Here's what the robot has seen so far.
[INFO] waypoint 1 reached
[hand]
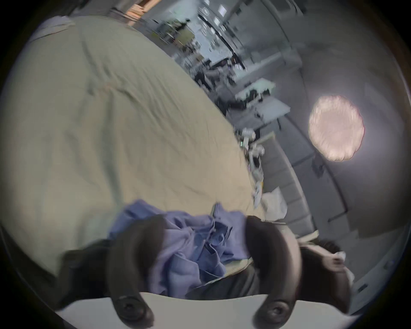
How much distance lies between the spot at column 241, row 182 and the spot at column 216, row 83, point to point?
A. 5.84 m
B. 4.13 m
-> B.
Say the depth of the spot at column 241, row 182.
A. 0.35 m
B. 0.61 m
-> B.
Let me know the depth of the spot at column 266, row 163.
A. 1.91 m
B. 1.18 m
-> B.
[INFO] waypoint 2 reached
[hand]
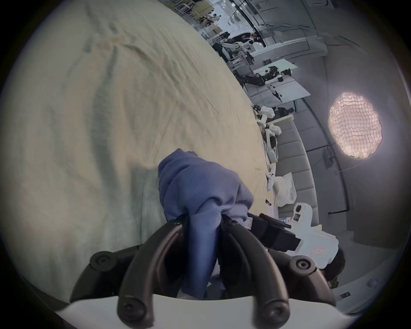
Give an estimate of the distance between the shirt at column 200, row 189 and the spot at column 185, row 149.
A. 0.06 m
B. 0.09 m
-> B.
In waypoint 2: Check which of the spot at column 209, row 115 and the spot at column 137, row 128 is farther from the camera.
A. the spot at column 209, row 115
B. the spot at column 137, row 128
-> A.
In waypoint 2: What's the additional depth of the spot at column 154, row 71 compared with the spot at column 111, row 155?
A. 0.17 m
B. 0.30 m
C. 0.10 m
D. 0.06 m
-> D.
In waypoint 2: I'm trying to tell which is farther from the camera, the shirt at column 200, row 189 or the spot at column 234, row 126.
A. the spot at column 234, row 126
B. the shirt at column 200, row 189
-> A.
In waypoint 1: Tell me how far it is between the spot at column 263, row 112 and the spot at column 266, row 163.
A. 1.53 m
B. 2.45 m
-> B.
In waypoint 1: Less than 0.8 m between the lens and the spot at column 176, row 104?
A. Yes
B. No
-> A.
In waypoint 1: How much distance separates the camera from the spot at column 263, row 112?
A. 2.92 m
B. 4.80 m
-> A.
